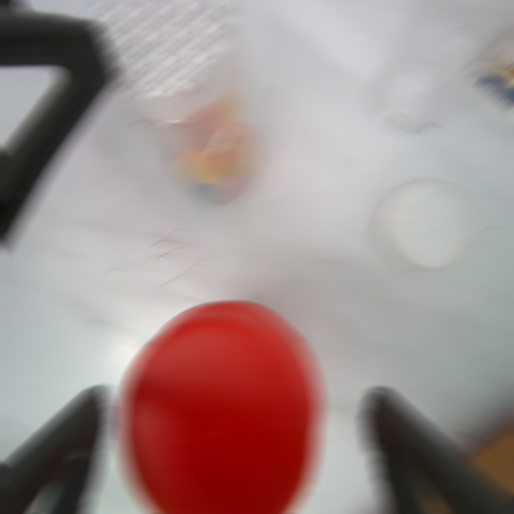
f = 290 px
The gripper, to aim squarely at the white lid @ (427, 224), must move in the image up.
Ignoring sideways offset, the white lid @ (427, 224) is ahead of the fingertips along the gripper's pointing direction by 10.7 centimeters.
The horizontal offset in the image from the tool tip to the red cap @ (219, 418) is 0.6 centimeters to the left.
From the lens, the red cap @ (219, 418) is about 9.0 centimeters away.
